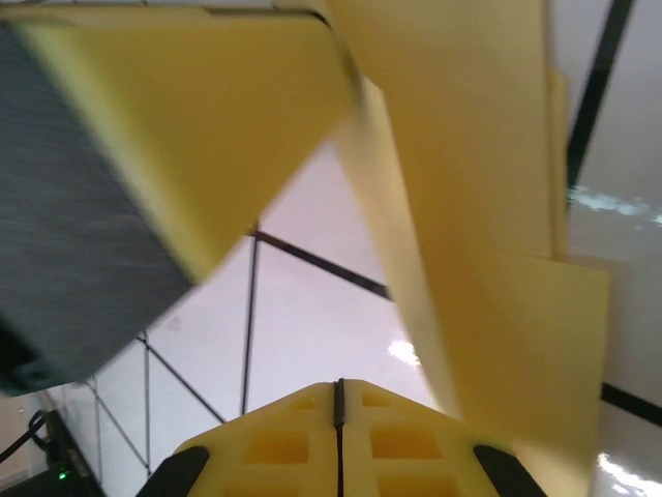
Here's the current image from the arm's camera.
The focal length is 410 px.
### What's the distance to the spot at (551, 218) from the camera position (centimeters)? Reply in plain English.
The distance between the lens and the spot at (551, 218) is 8.6 cm.

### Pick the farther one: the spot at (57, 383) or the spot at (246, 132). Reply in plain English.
Ranking the spot at (57, 383) and the spot at (246, 132) by depth, the farther comes out as the spot at (57, 383).

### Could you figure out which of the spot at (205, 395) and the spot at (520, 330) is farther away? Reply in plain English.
Comparing the spot at (205, 395) with the spot at (520, 330), the object at greater depth is the spot at (205, 395).

